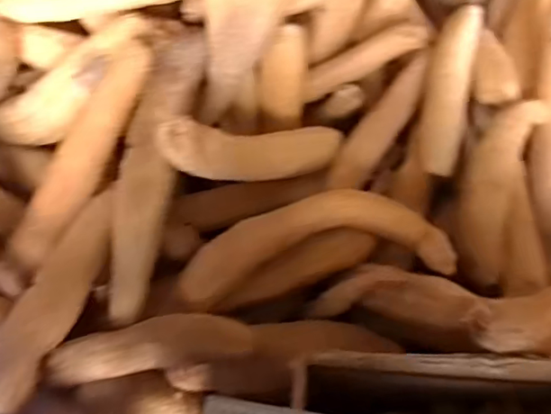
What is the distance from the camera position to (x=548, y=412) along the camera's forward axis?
65.1 cm

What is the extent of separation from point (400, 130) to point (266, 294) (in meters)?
0.342

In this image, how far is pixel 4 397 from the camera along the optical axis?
66.2 cm

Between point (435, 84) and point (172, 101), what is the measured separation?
40.7cm

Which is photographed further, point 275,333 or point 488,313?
point 275,333

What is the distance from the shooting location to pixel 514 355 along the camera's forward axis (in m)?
0.581

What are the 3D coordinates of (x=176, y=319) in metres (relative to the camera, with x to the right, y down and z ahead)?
(-0.123, 0.140, 0.669)

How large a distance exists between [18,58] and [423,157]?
69.7cm

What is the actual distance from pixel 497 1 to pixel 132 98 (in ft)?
2.244

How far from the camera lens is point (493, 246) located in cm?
76.5

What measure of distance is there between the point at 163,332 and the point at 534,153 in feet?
2.063

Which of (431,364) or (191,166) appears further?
(191,166)

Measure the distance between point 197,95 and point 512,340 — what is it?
1.669 feet

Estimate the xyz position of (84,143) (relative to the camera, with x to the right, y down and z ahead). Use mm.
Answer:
(-269, -89, 759)

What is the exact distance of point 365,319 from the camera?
2.544 feet

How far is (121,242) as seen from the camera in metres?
0.729

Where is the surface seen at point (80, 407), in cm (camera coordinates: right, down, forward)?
(-27.1, 27.8, 75.0)

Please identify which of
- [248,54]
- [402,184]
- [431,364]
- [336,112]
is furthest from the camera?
[336,112]

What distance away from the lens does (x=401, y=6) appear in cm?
93.1

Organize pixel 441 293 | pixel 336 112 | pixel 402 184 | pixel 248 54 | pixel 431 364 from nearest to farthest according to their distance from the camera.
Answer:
pixel 431 364
pixel 441 293
pixel 248 54
pixel 402 184
pixel 336 112

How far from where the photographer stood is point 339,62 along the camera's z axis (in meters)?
0.869

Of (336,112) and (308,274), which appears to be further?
(336,112)

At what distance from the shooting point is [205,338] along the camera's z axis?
65.8 centimetres
